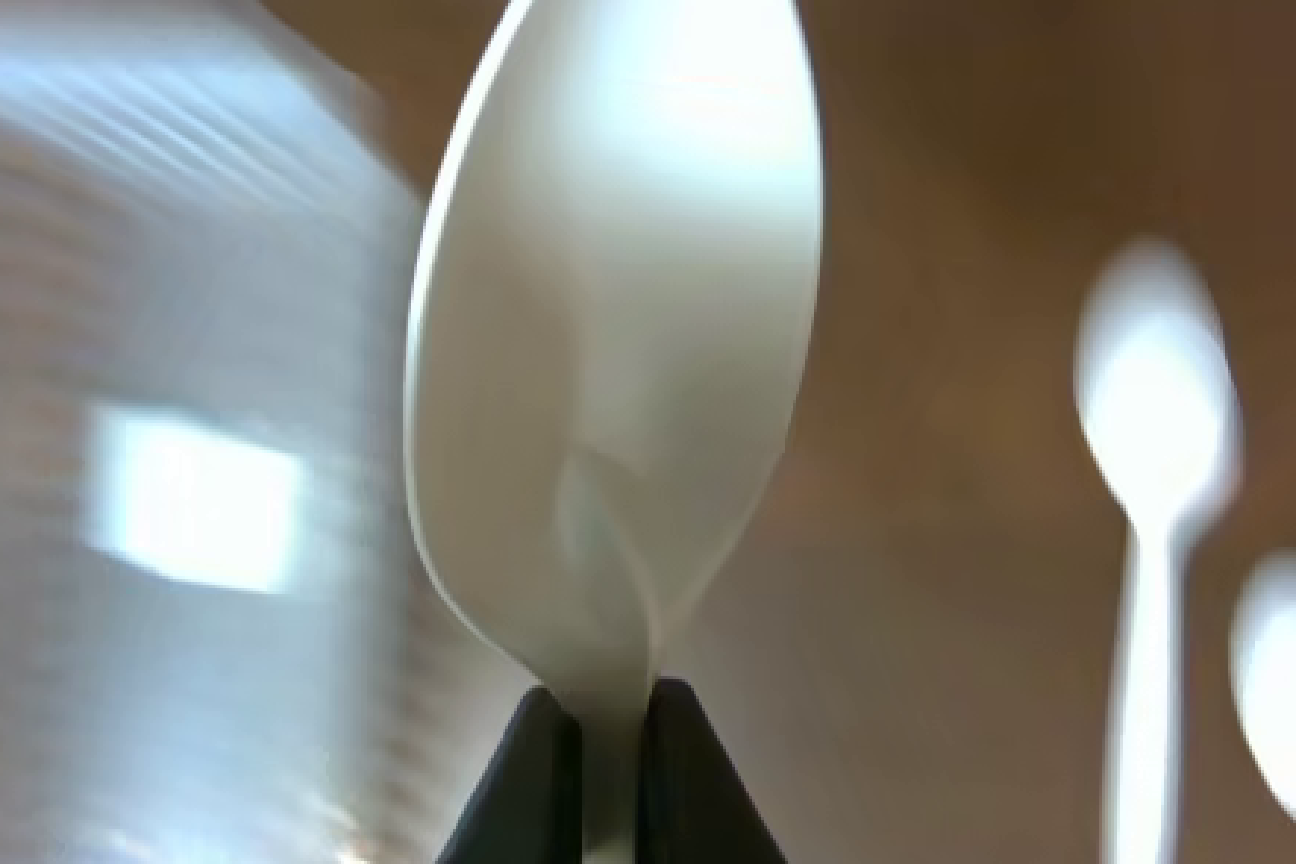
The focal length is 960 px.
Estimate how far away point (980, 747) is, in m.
0.256
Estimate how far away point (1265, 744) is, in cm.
24.4
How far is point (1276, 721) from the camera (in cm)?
24.4
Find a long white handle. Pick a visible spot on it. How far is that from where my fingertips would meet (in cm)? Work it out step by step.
Where the fingertips would meet: pixel (586, 763), depth ≈ 9.5 cm
Long white handle: pixel (1147, 656), depth ≈ 24.9 cm
Ahead = object depth - fingertip depth = 24.9 - 9.5 = 15.4 cm
Right of the fingertips ≈ 14.7 cm
Down from the fingertips ≈ 2.9 cm
Total distance = sqrt(ahead^2 + right^2 + down^2) = sqrt(15.4^2 + 14.7^2 + 2.9^2) = 21.5 cm
